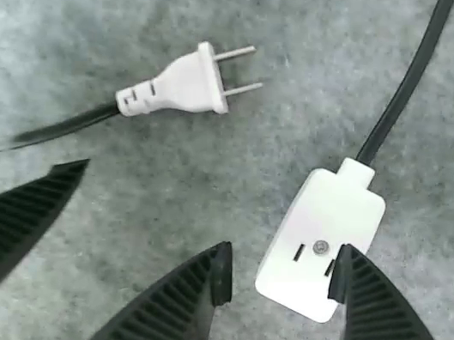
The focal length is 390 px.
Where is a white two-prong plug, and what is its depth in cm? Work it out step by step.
Location: (189, 86)
Opposite edges: (188, 54), (189, 111)
Span in the image = √((189 - 188)² + (111 - 54)²) = 57 px
Real span ≈ 1.9 cm
Depth = focal length × real span / span in the image = 390 × 1.9 / 57 = 13.0 cm
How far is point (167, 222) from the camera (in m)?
0.159
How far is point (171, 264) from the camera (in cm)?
16.3
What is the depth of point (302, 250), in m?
0.135
